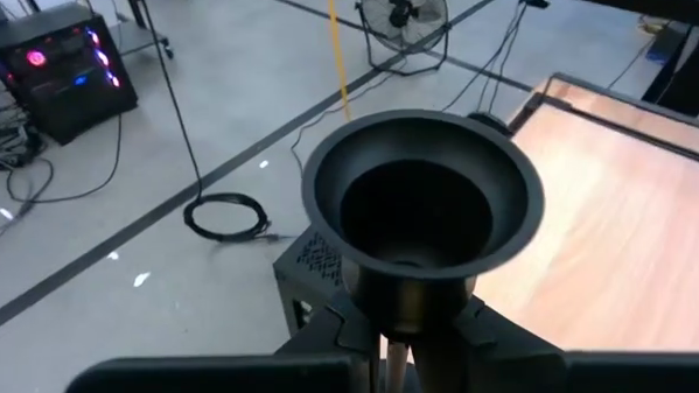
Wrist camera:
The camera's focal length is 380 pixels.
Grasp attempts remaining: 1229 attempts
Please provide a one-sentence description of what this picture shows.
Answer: A gripper holds a black, round, flared object above a pale floor, with a wood-patterned surface, cables, a fan and a computer case with colored lights in view.
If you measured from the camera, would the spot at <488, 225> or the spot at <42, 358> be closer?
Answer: spot at <488, 225>
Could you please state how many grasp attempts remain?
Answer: There are 1229 grasp attempts remaining.
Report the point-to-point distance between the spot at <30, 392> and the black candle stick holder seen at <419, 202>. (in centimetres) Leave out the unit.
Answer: 149.0
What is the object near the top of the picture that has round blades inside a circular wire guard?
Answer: A floor fan.
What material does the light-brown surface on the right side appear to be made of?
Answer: It appears to be made of wood or a wood-patterned laminate.
